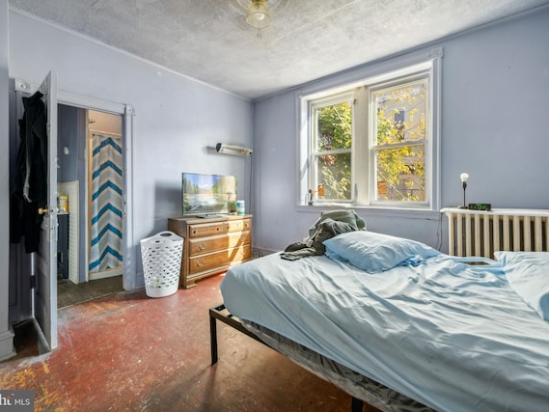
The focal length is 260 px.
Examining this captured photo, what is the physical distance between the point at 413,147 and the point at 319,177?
135 cm

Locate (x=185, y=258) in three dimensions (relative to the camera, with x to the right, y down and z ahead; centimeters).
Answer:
(-108, 63, 313)

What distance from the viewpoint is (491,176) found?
8.20 ft

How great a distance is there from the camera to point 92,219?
3.45 m

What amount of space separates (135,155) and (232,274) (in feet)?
7.41

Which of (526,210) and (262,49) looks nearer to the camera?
(526,210)

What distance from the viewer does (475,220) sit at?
230cm

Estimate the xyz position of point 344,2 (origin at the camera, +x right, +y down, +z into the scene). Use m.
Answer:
(0.59, -1.72, 2.15)

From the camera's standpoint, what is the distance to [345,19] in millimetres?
2371

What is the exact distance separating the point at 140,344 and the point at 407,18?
3603 millimetres

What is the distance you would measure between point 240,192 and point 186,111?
1.51 meters

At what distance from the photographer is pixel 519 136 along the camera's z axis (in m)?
2.36

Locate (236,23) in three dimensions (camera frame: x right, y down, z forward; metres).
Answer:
(-0.35, -1.73, 2.42)

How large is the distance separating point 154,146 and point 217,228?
1310mm

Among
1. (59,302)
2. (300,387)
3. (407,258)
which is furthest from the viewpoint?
(59,302)

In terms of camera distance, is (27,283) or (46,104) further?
(27,283)

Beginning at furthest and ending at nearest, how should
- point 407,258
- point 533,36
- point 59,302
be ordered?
point 59,302, point 533,36, point 407,258

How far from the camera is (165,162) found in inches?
132

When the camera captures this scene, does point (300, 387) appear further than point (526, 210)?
No

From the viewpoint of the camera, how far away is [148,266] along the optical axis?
9.28 ft

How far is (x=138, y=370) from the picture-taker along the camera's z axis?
1677 millimetres

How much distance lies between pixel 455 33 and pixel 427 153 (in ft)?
4.02

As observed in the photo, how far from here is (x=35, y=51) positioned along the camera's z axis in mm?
2373
